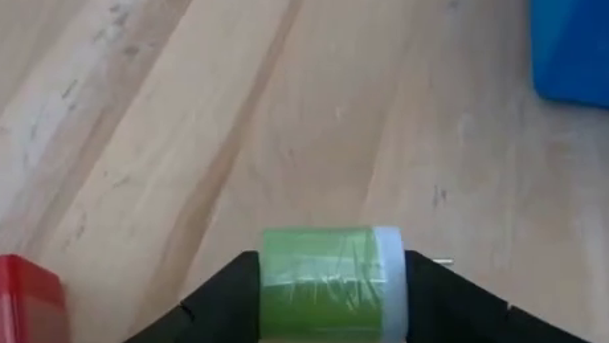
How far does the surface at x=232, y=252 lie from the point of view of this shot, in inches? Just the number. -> 5
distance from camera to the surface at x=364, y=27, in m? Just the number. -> 0.18
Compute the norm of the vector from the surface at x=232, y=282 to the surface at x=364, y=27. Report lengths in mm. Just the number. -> 133
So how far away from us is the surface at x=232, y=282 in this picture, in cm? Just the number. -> 8
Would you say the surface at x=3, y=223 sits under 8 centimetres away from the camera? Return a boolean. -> False
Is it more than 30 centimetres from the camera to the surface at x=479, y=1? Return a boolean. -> False
